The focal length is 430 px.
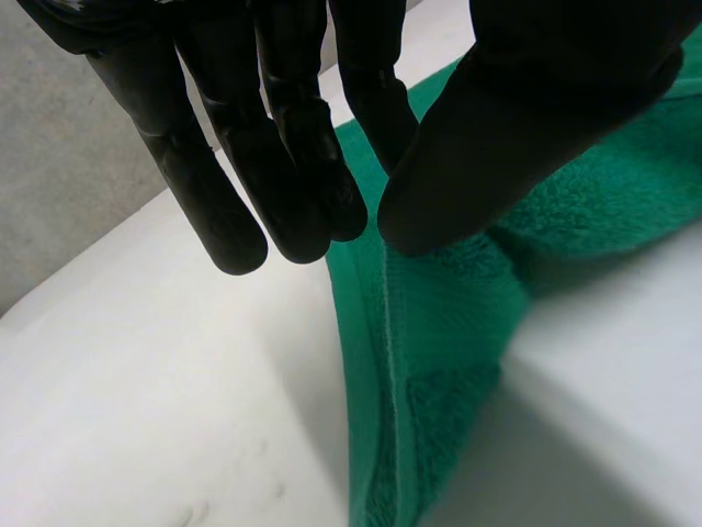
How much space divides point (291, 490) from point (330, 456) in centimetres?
2.0

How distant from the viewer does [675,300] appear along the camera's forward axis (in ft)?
0.499

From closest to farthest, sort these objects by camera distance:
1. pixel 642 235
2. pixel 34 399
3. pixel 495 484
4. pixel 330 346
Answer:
pixel 495 484 → pixel 642 235 → pixel 330 346 → pixel 34 399

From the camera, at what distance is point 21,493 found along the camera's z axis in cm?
26.4

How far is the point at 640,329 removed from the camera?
150 millimetres

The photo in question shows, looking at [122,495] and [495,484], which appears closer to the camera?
[495,484]

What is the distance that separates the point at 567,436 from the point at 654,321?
5.3 centimetres

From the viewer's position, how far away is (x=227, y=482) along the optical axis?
7.51 inches

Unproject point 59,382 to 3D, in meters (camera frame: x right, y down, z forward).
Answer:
(-0.239, 0.095, 0.349)

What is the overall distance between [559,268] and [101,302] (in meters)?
0.431

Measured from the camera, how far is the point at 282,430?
19.8 cm

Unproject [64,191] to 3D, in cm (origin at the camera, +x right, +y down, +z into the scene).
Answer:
(-41.3, -10.8, 61.2)

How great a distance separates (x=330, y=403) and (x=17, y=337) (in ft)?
1.607

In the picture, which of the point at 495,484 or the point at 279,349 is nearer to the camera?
the point at 495,484

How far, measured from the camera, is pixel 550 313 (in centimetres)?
16.9

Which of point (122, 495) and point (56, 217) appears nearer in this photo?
point (122, 495)

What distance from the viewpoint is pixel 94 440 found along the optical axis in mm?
265

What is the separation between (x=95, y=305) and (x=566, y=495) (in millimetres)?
454

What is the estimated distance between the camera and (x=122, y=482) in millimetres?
226

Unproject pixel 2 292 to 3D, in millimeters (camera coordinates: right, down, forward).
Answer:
(-514, 37, 628)

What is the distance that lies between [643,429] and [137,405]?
0.266m

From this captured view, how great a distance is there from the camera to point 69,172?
0.606 metres

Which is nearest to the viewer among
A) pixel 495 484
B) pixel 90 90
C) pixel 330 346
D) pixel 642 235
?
pixel 495 484
